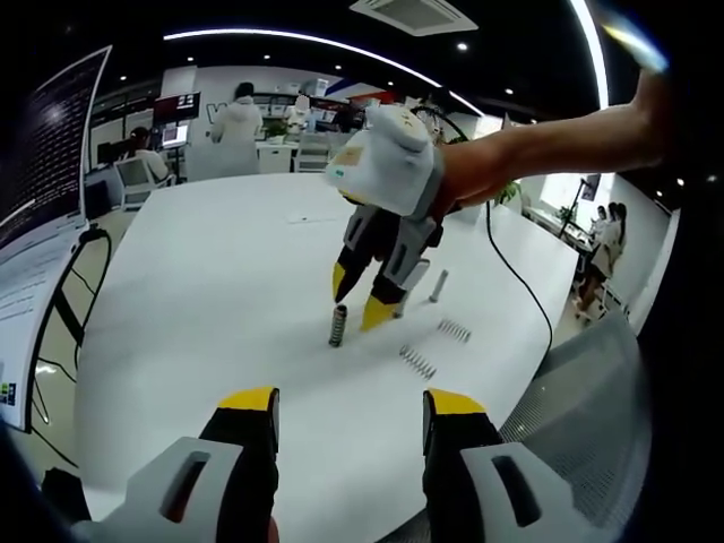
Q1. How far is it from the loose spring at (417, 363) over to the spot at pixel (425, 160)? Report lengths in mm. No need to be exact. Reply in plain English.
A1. Close to 232mm.

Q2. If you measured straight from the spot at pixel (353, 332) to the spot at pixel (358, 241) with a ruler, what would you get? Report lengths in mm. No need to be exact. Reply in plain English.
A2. About 128mm.

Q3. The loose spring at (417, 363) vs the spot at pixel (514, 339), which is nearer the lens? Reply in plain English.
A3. the loose spring at (417, 363)

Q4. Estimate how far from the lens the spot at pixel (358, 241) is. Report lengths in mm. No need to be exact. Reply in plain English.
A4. The depth is 238mm.

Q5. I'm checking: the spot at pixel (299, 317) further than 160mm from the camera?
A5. yep

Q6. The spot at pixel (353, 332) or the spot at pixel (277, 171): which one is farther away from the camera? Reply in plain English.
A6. That would be the spot at pixel (277, 171).

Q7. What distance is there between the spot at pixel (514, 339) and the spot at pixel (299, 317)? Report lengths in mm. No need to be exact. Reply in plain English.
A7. Straight line: 356mm.

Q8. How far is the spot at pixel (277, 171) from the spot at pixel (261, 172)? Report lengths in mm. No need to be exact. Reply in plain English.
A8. Around 207mm, point to point.

